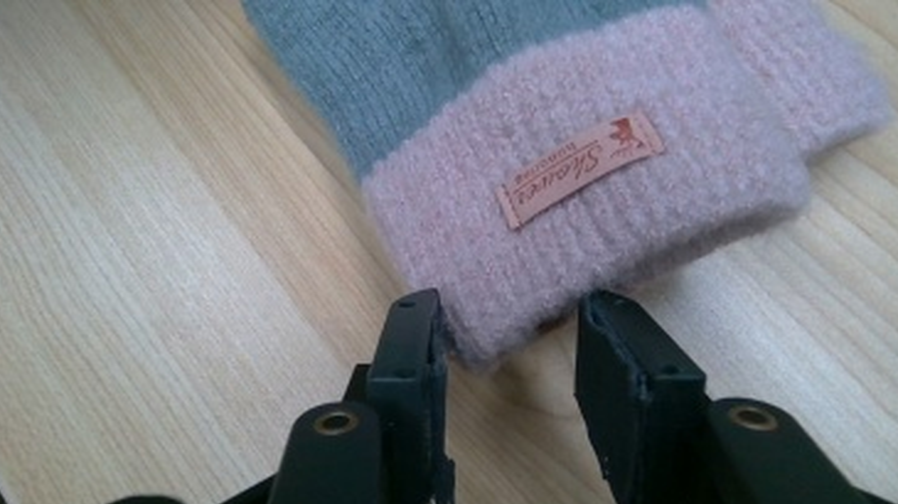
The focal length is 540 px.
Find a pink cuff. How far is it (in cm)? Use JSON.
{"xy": [584, 210], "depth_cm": 10.3}
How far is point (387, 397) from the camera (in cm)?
7.2
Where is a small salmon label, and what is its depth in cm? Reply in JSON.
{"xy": [581, 170], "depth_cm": 10.3}
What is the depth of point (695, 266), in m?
0.132
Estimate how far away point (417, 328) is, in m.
0.084
